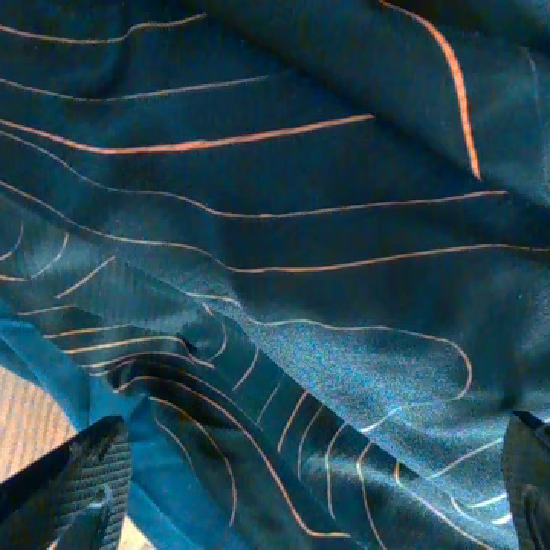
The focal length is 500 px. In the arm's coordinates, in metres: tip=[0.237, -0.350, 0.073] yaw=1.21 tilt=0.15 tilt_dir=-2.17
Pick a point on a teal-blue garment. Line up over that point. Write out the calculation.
Teal-blue garment: pixel (326, 228)
Spot straight below the gripper: (321, 409)
Error right in the picture ~ -0.001 m
Error up in the picture ~ 0.038 m
Picture right, in the arm's axes = (cos(yaw), sin(yaw)) = (cos(1.21), sin(1.21)) = (0.353, 0.936)
Picture up, in the arm's axes = (-sin(yaw), cos(yaw)) = (-0.936, 0.353)
Move = error right * picture right + error up * picture up = -0.001 * (0.353, 0.936) + 0.038 * (-0.936, 0.353) = (-0.036, 0.012) m
Goal = tip + move = (0.237, -0.350) + (-0.036, 0.012) = (0.201, -0.338) m
Length of the move = sqrt((-0.036)**2 + 0.012**2) = 0.038 m
Already lined up (within 0.02 m)? 0.038 >= 0.02, so no
